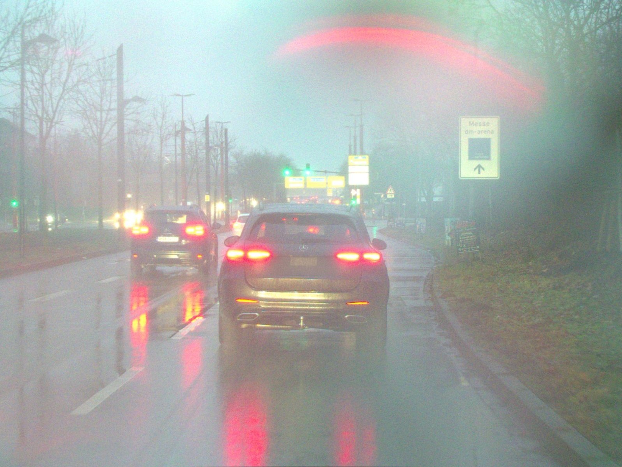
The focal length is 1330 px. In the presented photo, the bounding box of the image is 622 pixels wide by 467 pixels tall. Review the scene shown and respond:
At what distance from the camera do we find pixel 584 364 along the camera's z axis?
12.6 metres

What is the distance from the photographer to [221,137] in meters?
13.6

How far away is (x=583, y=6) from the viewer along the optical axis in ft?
116

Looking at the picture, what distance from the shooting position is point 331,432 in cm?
1359

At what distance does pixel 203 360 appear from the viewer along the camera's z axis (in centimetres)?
1355

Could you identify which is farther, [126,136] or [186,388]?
[126,136]

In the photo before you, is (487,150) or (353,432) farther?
(487,150)

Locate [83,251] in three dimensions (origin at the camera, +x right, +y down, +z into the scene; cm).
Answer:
(-703, 55, 4114)

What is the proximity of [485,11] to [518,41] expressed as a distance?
121 centimetres

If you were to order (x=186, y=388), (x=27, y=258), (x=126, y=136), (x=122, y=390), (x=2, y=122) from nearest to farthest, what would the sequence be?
(x=122, y=390) → (x=186, y=388) → (x=2, y=122) → (x=27, y=258) → (x=126, y=136)

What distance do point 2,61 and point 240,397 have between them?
66.7 feet

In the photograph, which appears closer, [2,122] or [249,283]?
[249,283]

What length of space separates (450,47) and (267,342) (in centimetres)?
2370

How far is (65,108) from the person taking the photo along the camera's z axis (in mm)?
41015

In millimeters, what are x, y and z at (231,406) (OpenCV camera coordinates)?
(-803, 1746, 13542)

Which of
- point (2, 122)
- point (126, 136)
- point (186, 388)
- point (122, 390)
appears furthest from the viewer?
point (126, 136)

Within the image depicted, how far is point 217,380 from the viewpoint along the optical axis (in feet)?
44.4

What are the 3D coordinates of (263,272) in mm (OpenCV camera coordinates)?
(-486, 396, 13692)

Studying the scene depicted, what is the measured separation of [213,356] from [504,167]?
23.6 metres

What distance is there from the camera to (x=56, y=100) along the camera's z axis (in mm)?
41307

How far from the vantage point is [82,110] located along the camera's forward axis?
50262 millimetres

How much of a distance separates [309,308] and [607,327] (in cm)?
405

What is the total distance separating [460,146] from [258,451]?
2367 centimetres
